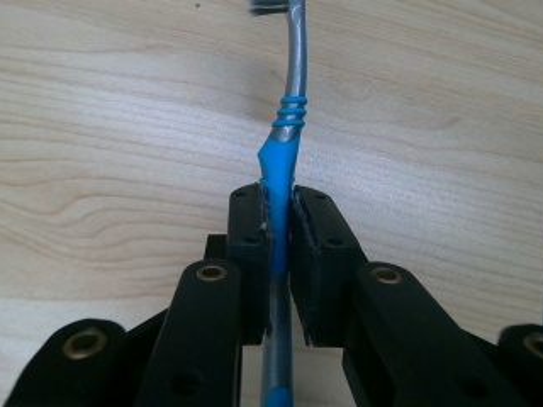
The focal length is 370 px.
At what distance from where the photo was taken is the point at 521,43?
0.524ft

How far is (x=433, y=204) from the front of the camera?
0.469ft

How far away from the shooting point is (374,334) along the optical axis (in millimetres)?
65

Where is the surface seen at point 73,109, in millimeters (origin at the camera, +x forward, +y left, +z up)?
(145, 81, 39)

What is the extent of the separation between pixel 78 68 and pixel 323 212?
0.408 feet

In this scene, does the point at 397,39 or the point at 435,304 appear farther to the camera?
the point at 397,39

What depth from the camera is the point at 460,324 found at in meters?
0.134

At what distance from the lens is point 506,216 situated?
0.143m

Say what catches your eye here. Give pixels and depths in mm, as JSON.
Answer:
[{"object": "toothbrush", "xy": [282, 160], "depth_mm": 108}]

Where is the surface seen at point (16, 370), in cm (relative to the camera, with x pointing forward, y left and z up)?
(12.3, 9.0, -5.9)

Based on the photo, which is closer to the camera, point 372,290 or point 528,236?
point 372,290

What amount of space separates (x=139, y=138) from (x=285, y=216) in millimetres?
72

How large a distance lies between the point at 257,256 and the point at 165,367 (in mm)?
33

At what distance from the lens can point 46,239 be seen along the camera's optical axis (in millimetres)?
133

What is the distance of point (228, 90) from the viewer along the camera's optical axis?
5.88 inches

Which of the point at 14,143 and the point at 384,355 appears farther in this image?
the point at 14,143

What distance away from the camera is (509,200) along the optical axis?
0.474 ft

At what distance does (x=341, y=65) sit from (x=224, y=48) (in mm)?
49
